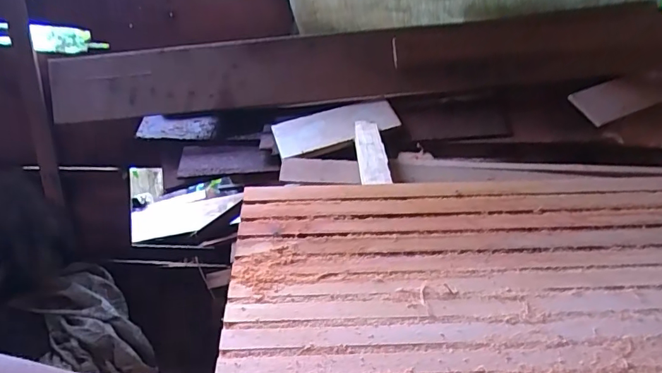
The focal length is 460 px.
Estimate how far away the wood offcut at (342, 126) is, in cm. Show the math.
Edge pixels: (276, 146), (396, 114)
Real span: about 25.4 cm
Span in pixels = sqrt((396 - 276)^2 + (146 - 114)^2) = 124 px
Depth = focal length * real span / span in pixels = 460 * 25.4 / 124 = 94.2 cm
